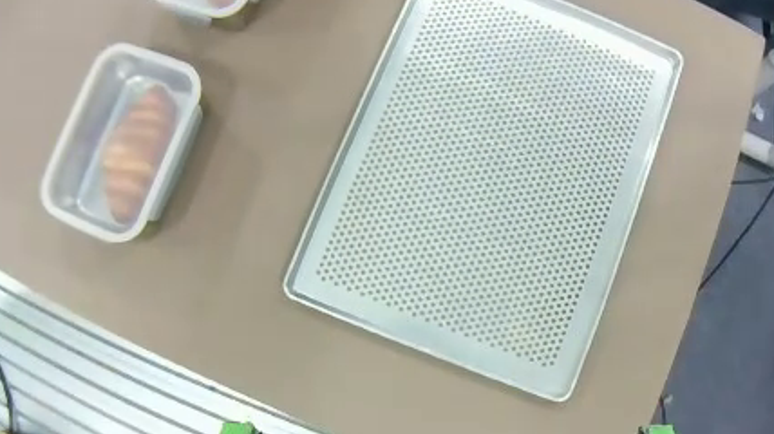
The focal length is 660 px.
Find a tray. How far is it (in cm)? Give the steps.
Location: (496, 172)
Edge pixels: (352, 121), (630, 230)
Apparent size = √((630 - 352)² + (230 - 121)²) = 299 px
Actual size ≈ 31.0 cm
Depth = focal length × actual size / apparent size = 660 × 31.0 / 299 = 68.4 cm
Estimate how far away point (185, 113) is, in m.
0.59
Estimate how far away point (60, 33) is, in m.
0.66
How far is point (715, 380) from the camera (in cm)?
158.8
